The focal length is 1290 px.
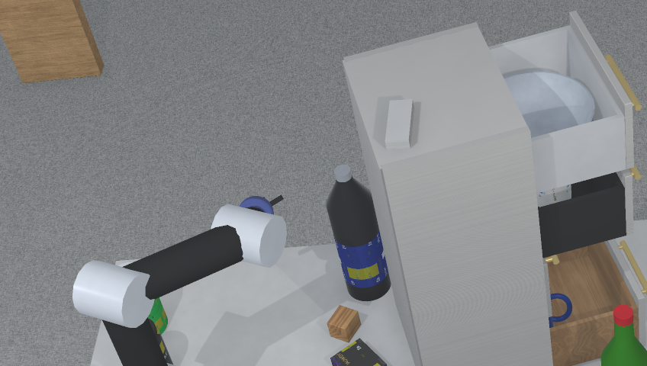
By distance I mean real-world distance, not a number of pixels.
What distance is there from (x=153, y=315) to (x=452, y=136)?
2.802 ft

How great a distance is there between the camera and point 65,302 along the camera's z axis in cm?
365.9

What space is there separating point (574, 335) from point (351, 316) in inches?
16.94

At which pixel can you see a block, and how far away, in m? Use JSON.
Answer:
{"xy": [399, 124], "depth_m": 1.915}

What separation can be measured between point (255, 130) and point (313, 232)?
522mm

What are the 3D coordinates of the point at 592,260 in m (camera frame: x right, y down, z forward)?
(0.511, 0.147, 2.453)

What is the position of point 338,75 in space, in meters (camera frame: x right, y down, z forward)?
(0.048, -0.350, 4.181)

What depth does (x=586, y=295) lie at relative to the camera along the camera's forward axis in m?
2.400

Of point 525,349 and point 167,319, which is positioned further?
point 167,319

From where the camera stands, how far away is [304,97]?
162.60 inches

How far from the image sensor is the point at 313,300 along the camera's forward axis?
2.534 metres

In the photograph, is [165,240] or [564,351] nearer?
[564,351]

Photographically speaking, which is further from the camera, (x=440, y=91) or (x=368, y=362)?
(x=368, y=362)

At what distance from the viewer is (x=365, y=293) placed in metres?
2.491

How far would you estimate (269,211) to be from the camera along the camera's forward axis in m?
2.315

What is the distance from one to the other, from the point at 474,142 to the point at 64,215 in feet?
7.504

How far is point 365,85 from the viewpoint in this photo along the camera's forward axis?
6.638ft

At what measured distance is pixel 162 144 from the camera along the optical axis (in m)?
4.088
